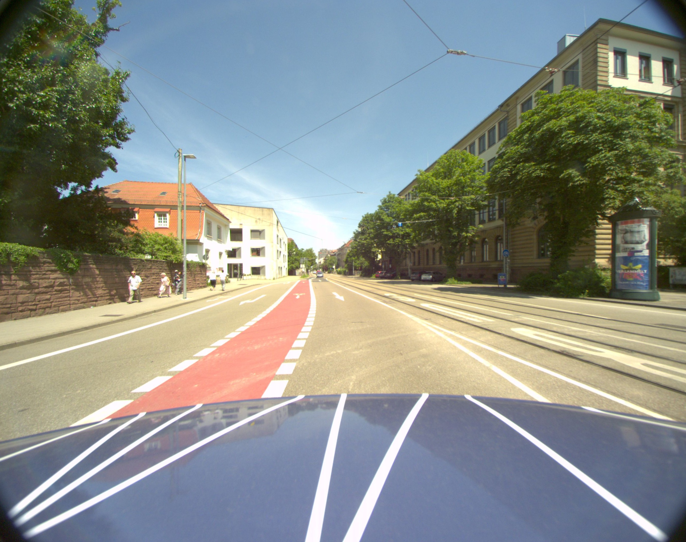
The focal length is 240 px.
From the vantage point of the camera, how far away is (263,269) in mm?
46289

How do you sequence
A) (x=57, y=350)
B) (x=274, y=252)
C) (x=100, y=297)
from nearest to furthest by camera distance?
(x=57, y=350) < (x=100, y=297) < (x=274, y=252)

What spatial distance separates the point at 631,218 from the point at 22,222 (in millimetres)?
28346

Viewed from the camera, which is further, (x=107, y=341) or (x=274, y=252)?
(x=274, y=252)

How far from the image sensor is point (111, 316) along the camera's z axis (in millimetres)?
9678

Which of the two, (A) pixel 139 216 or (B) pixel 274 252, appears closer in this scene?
(A) pixel 139 216

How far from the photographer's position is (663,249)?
16.6 m

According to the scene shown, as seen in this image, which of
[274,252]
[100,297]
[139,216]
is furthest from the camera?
[274,252]

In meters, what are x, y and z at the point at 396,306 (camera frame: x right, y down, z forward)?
(2.43, 1.54, 11.24)

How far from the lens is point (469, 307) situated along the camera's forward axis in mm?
10619

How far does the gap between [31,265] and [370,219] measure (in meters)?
52.7

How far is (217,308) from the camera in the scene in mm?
12087

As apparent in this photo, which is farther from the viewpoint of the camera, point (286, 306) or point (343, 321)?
point (286, 306)

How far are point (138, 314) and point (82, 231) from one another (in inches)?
261

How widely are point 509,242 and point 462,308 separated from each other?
62.9 feet

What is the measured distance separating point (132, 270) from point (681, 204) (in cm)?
3403

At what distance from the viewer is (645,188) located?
12196 mm

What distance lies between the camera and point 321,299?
1454 centimetres

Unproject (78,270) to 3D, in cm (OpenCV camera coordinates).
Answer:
(-1115, -15, 1011)

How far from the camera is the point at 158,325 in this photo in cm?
849

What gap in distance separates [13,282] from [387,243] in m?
43.5

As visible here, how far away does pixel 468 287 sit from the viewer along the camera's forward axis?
22.7 metres

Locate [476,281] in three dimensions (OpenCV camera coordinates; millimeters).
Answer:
(14490, 846, 26363)
